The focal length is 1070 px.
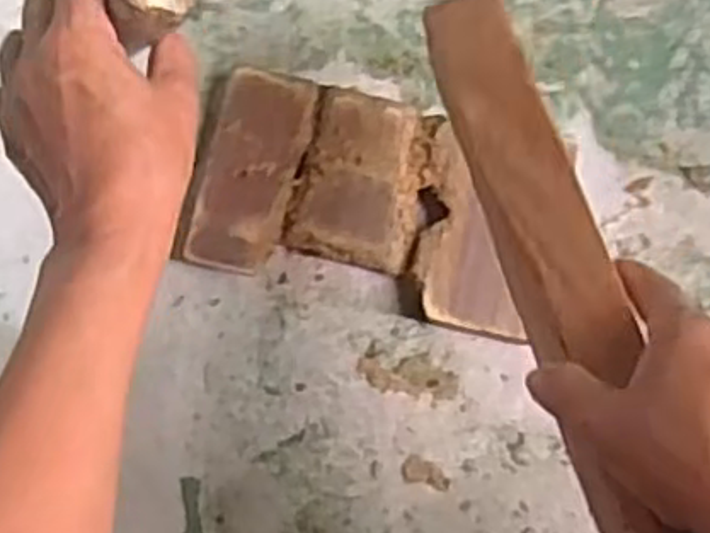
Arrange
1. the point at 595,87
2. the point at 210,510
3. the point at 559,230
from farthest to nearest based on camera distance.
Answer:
the point at 595,87 > the point at 210,510 > the point at 559,230

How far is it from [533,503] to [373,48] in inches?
11.55

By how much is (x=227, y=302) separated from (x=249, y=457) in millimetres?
92

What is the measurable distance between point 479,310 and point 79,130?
0.310 m

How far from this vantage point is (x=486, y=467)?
65.2 cm

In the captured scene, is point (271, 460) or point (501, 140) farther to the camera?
point (271, 460)

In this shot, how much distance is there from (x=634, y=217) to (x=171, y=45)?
1.149 ft

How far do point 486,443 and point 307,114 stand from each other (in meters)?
0.224

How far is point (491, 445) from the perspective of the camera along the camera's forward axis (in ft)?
2.146

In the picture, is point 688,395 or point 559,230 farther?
point 559,230

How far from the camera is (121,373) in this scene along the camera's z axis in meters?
0.378

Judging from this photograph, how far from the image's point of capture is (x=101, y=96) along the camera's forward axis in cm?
39.7

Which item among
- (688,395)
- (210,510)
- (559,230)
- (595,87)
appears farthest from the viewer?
(595,87)

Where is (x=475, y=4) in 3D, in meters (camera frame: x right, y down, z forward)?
(0.058, -0.127, 0.525)

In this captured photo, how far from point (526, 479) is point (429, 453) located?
0.196 feet

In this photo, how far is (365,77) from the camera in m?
0.670

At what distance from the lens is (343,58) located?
2.198 ft

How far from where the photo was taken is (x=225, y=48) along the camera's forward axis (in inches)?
25.96

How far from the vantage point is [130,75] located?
1.332 ft

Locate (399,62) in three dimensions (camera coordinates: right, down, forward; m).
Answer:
(0.027, -0.128, 0.675)

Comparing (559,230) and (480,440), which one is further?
(480,440)

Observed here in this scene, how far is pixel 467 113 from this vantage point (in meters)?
0.511

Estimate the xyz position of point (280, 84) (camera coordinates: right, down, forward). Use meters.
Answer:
(-0.045, -0.110, 0.640)
